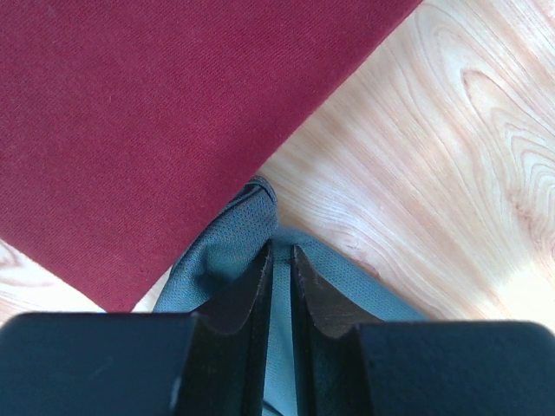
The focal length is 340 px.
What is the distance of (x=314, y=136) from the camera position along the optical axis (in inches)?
5.38

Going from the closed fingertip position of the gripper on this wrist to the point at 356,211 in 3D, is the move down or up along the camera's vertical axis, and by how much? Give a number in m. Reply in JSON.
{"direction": "up", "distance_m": 0.020}

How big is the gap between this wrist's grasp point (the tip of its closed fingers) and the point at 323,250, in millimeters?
20

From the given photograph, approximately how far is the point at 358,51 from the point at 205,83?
4.3 cm

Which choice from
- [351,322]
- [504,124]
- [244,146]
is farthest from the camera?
[504,124]

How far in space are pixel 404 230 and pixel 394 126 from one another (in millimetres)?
47

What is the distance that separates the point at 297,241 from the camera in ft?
0.493

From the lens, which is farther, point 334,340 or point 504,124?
point 504,124

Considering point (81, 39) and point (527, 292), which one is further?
point (527, 292)

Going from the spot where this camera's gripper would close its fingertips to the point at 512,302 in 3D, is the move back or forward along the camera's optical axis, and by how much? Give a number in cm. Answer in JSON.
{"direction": "forward", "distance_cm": 2.2}

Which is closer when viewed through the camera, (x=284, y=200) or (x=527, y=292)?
(x=284, y=200)

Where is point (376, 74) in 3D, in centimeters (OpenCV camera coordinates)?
(3.6, -5.3, 13.0)

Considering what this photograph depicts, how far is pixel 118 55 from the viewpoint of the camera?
0.292 feet

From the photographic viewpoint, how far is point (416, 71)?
0.426 feet

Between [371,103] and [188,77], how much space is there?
74 millimetres

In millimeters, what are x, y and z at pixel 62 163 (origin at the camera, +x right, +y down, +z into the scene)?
(-64, -14, 97)

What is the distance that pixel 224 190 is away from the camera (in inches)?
4.05

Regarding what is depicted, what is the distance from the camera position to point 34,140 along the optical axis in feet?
0.313

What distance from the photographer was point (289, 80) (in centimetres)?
9.3

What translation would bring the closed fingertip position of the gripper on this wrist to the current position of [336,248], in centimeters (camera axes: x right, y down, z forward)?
(2.5, -0.3, 0.6)

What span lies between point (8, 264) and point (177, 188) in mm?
108

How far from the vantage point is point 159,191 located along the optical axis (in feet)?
0.329

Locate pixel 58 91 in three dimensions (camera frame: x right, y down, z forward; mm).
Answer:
(-61, -33, 91)

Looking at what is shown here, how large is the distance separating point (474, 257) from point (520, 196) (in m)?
0.034

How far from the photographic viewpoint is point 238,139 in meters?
0.097

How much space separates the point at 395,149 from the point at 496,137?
4.4 cm

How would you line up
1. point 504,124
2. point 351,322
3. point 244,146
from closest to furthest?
point 351,322
point 244,146
point 504,124
